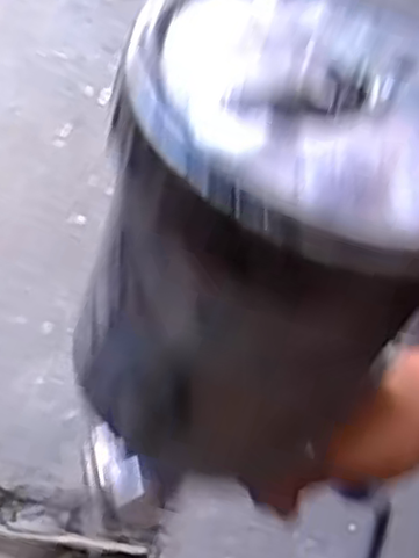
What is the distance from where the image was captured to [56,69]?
3.093 ft

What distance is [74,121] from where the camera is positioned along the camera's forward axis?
2.998 feet

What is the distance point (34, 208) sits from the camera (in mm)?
883

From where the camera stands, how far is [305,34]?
0.177 metres

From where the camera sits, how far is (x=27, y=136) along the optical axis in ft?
3.009

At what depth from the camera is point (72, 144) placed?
0.900 meters

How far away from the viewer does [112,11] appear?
955 millimetres
